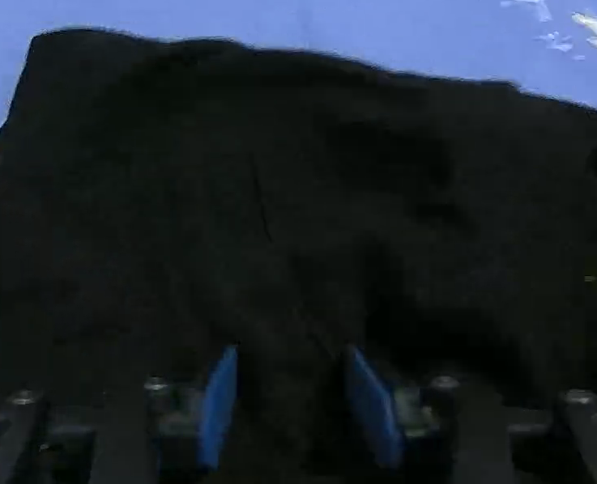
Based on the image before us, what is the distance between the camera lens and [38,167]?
0.176 metres

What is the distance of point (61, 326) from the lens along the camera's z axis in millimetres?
149

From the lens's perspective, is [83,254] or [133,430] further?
[83,254]

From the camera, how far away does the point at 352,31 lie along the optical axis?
12.52 inches

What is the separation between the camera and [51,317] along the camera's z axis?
0.150 m

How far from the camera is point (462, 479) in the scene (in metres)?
0.070

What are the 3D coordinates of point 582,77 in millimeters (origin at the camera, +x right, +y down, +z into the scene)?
(186, -106, 353)

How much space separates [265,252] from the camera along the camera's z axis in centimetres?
17.1

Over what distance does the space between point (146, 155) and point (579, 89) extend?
11.13 inches

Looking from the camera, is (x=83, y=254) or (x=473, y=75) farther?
(x=473, y=75)

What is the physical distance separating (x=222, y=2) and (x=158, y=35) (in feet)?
0.165

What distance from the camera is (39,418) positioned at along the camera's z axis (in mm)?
86

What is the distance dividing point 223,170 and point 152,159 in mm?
23

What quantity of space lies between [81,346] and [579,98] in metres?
0.318

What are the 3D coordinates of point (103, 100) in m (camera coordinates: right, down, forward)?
(-0.068, -0.049, 0.198)

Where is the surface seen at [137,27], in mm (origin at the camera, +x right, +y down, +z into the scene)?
(-79, -104, 272)

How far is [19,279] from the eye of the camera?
0.503 ft

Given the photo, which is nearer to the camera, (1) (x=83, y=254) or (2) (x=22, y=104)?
(1) (x=83, y=254)

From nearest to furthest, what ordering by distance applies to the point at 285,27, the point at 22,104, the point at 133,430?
the point at 133,430
the point at 22,104
the point at 285,27

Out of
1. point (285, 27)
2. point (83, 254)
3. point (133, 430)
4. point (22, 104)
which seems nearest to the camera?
point (133, 430)

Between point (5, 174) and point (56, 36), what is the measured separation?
0.274ft

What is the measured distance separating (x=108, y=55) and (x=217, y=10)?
104 mm

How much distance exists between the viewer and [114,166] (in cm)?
18.2
